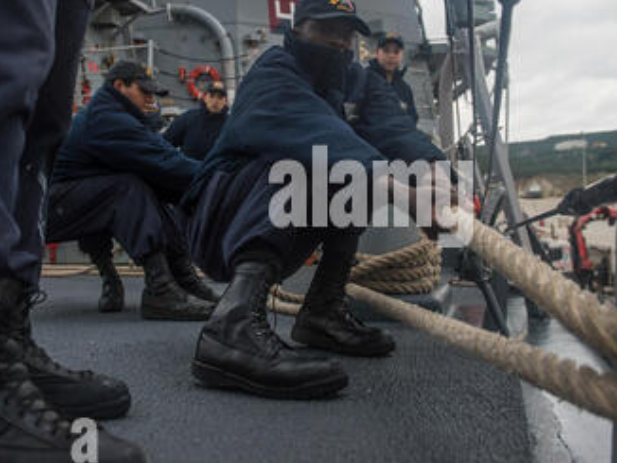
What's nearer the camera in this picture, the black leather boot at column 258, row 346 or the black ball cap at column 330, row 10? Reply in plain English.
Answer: Of the black leather boot at column 258, row 346 and the black ball cap at column 330, row 10, the shallower in depth is the black leather boot.
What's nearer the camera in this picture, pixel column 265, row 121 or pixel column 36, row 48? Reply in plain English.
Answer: Of pixel column 265, row 121 and pixel column 36, row 48, the shallower in depth is pixel column 36, row 48.
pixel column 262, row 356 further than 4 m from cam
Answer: No
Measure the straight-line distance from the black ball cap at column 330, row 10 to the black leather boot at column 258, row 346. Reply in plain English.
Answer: The direct distance between the black ball cap at column 330, row 10 and the black leather boot at column 258, row 346 works out to 0.9 m.
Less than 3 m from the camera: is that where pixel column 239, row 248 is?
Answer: Yes
